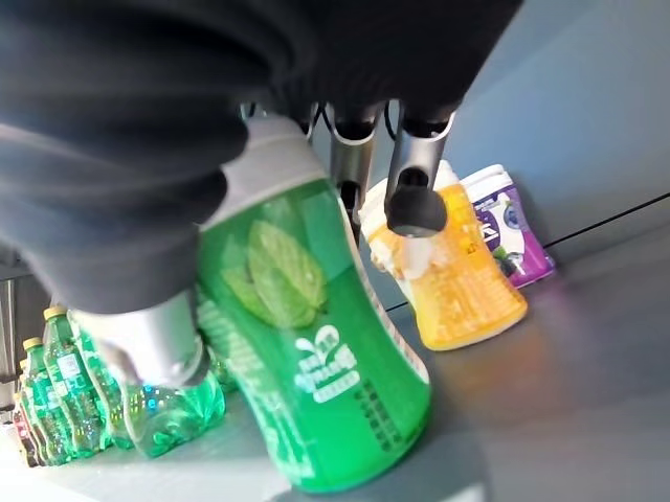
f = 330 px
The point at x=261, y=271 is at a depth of 8.2 cm.
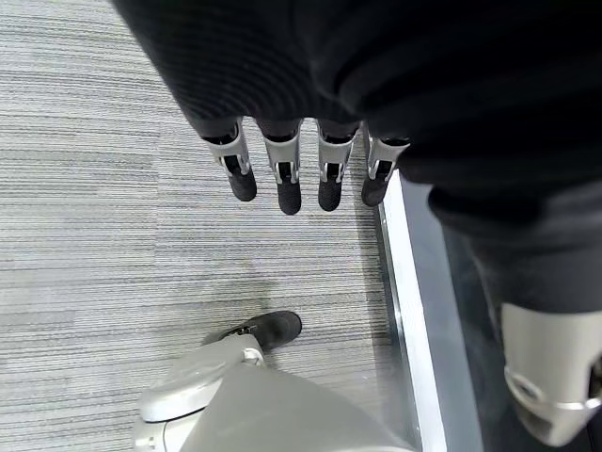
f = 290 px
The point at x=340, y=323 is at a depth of 53.6 cm.
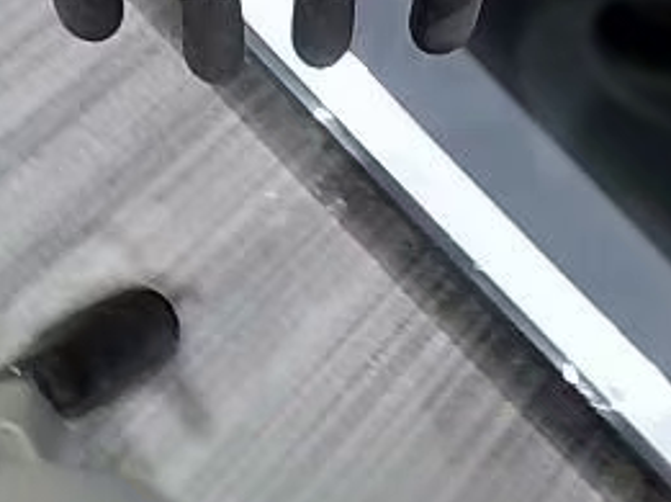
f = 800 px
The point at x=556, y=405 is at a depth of 58.9 cm.
